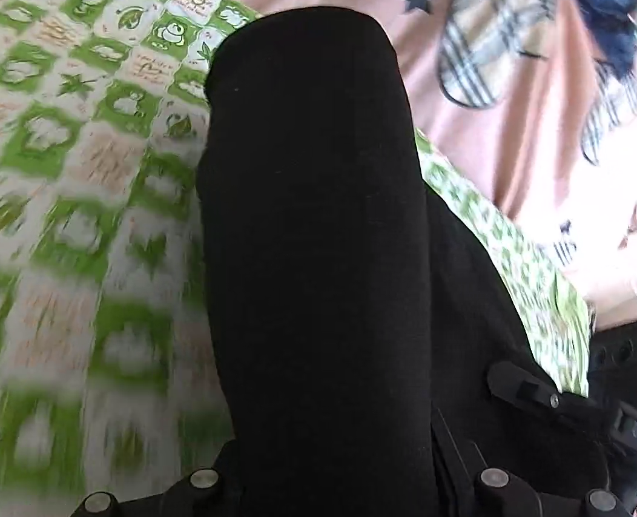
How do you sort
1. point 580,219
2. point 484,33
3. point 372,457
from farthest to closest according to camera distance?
point 580,219
point 484,33
point 372,457

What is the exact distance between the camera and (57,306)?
0.430ft

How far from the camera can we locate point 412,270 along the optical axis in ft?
0.336

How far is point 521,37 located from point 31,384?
0.491 meters

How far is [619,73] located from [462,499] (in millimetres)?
645

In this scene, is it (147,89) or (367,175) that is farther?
(147,89)

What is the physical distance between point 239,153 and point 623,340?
26.7cm

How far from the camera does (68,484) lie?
0.096 meters

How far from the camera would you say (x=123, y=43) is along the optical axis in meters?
0.218

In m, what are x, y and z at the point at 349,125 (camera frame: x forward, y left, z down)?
(0.124, -0.010, -0.047)

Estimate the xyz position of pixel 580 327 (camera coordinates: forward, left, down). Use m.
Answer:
(0.710, -0.614, 0.144)

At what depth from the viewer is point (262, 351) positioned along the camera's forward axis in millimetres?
87

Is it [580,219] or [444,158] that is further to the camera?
[580,219]

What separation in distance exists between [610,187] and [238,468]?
788mm

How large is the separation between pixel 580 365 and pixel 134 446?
30.75 inches

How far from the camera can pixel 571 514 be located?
0.183 ft

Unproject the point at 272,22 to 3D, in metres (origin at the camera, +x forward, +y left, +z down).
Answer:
(0.141, 0.022, -0.105)

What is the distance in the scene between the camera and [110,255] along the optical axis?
15.7 cm

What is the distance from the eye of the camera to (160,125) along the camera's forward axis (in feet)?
0.694

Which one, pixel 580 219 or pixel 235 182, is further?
pixel 580 219

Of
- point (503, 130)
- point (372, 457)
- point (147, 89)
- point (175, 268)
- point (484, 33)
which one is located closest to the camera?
point (372, 457)

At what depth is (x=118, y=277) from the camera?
0.155m

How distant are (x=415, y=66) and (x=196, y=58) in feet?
0.712
